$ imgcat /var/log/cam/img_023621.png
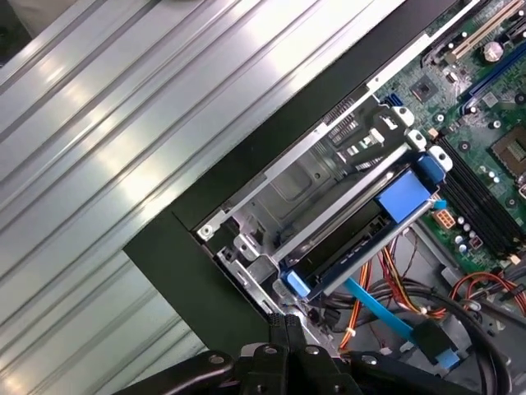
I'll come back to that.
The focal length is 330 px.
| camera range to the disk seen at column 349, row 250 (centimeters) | 19.9 |
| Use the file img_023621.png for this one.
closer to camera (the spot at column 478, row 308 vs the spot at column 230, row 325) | spot at column 230, row 325 |
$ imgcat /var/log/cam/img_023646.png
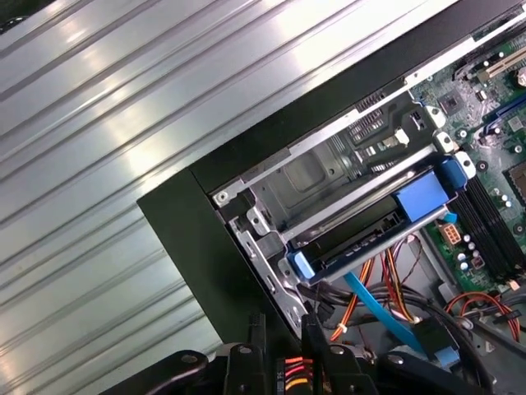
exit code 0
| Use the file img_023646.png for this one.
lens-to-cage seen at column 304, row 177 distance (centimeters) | 34.7 |
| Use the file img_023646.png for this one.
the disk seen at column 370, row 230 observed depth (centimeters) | 19.7 |
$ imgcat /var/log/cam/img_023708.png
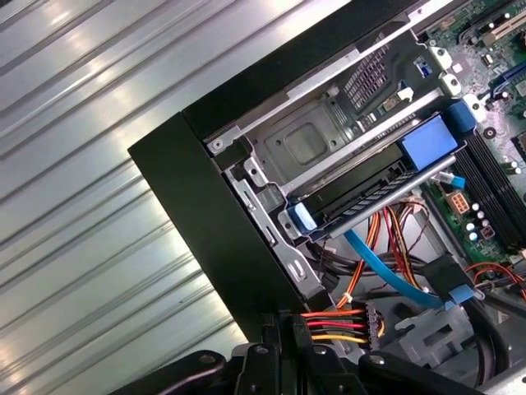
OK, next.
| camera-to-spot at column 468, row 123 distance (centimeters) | 17.6 |
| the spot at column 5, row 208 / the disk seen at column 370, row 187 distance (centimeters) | 38.1 |
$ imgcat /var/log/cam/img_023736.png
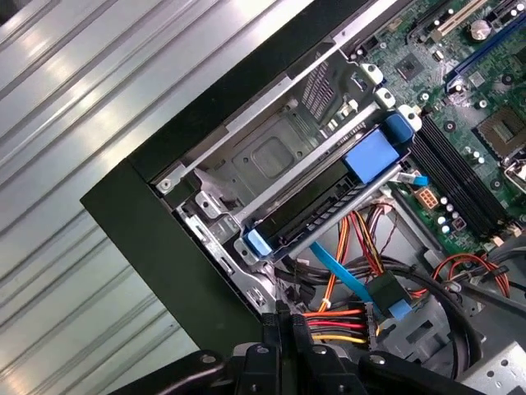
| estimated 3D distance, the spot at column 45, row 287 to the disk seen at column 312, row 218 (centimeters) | 32.7 |
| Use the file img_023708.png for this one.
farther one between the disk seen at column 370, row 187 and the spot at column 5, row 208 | spot at column 5, row 208 |
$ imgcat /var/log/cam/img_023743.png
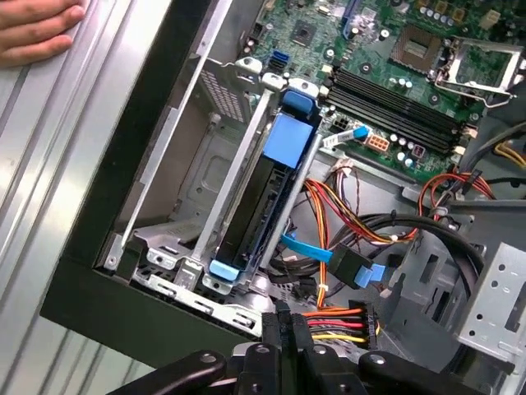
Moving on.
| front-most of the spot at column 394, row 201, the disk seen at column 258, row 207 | disk seen at column 258, row 207 |
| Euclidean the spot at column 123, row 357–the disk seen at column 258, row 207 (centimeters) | 27.4 |
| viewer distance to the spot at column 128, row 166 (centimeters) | 17.1 |
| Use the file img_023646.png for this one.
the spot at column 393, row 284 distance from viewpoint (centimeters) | 27.7 |
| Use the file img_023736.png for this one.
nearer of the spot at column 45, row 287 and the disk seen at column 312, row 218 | disk seen at column 312, row 218 |
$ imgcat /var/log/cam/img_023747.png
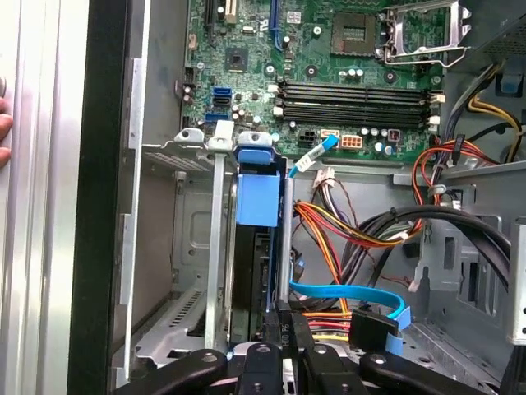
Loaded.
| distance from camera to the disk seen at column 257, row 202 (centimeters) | 16.8 |
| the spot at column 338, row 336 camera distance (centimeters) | 16.4 |
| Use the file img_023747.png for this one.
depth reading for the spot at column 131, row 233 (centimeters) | 15.8 |
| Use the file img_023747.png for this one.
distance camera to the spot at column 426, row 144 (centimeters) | 30.6 |
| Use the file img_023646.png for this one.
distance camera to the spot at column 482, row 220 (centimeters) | 32.6 |
